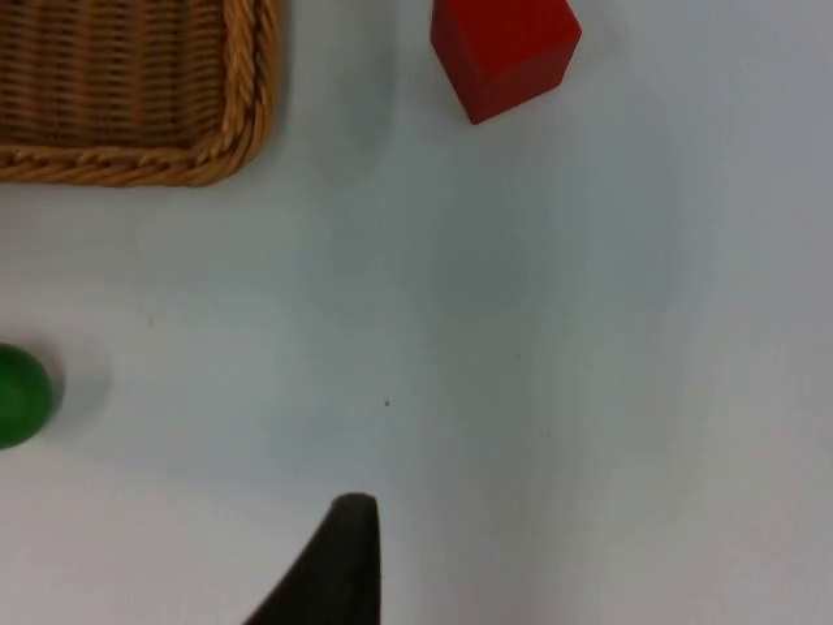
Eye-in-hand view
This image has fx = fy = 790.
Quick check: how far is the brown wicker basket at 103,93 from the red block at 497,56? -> roughly 17.8 centimeters
